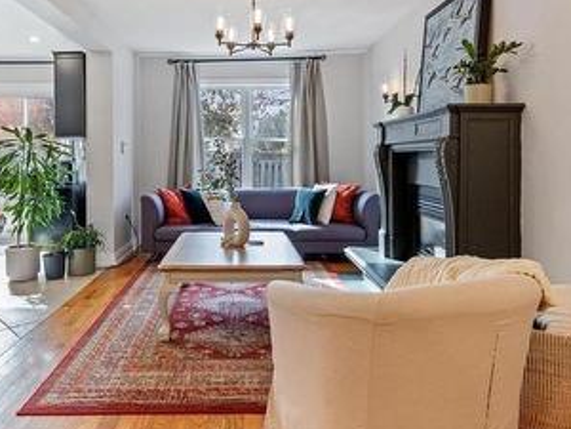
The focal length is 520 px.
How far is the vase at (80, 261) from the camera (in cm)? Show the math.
Edges: (82, 247), (82, 276)
Physical size ≈ 28.8 cm
Apparent size = 276 - 247 = 29 px
Depth = focal length × physical size / apparent size = 520 × 28.8 / 29 = 516.4 cm
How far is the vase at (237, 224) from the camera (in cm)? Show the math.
Edges: (236, 199), (234, 249)
Physical size ≈ 36.5 cm
Apparent size = √((236 - 234)² + (249 - 199)²) = 50 px
Depth = focal length × physical size / apparent size = 520 × 36.5 / 50 = 379.6 cm
